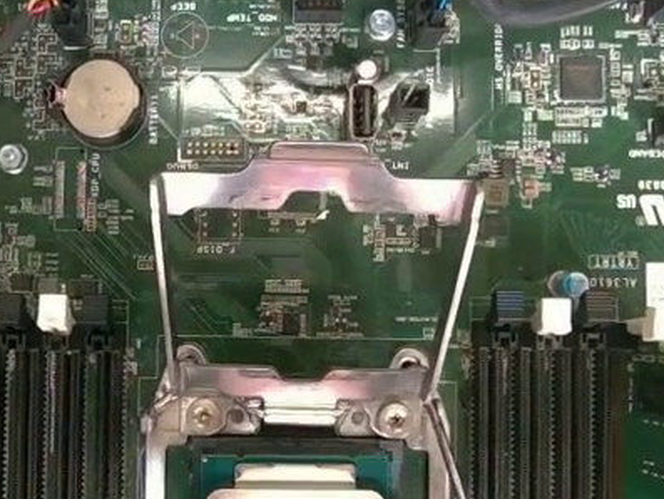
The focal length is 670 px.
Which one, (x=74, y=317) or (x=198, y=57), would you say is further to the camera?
(x=198, y=57)

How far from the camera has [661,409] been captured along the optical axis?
0.154m

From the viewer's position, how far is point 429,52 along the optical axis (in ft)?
0.586

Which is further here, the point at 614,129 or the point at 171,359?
the point at 614,129

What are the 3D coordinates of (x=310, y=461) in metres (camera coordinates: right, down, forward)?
(-0.005, 0.051, 0.158)

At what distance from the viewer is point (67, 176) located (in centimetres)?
16.6

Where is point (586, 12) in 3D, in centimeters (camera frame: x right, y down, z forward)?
(6.2, -5.8, 17.5)

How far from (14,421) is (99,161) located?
0.069 m

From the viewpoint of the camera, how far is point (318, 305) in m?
0.168

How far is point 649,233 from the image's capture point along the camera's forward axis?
178mm

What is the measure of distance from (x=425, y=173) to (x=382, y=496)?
8.1 centimetres

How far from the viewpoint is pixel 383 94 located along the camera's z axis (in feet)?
0.577

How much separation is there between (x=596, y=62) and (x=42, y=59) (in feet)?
0.469

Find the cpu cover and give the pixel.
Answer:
[306, 176]

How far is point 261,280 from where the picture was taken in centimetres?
16.8

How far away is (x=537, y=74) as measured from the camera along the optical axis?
0.592 ft

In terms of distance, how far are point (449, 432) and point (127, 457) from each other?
80mm
